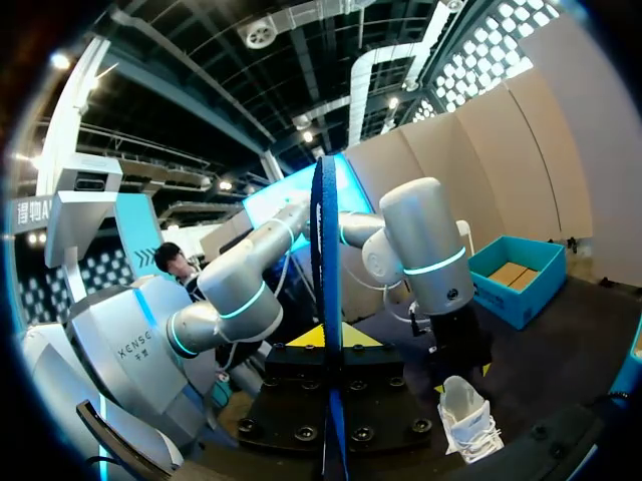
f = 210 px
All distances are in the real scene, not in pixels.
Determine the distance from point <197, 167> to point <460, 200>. ~5.344 meters.
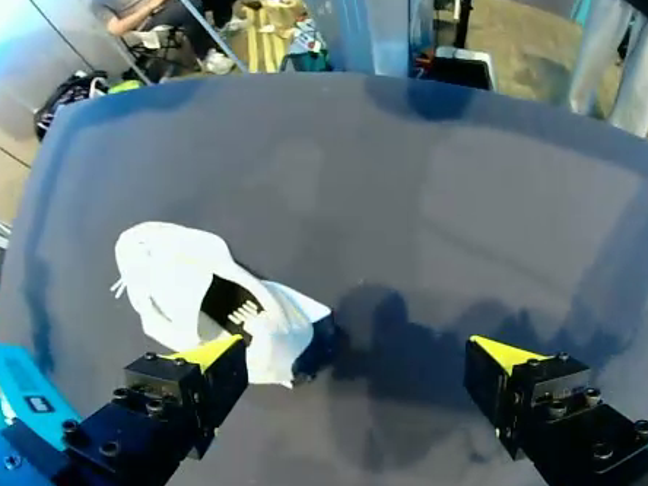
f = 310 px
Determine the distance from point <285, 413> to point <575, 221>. ~0.394 meters.
